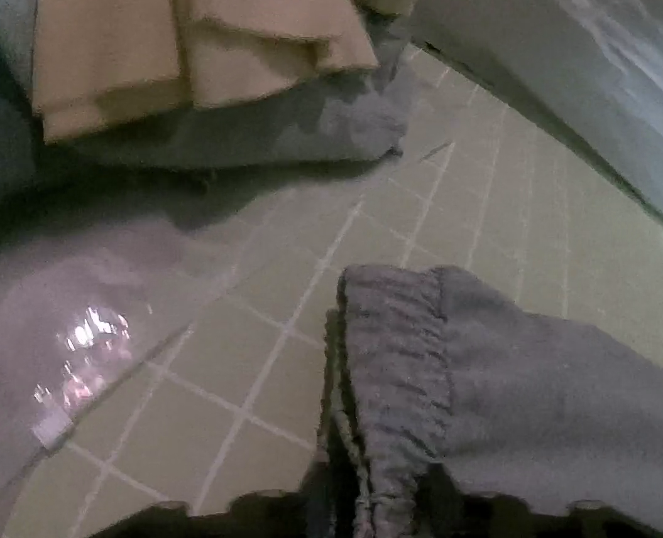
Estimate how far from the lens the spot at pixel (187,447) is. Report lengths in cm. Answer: 18.5
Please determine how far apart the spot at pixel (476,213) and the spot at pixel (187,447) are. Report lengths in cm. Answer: 29.9
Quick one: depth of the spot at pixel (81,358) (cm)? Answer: 19.7
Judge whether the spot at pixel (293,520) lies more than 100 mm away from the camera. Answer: No.
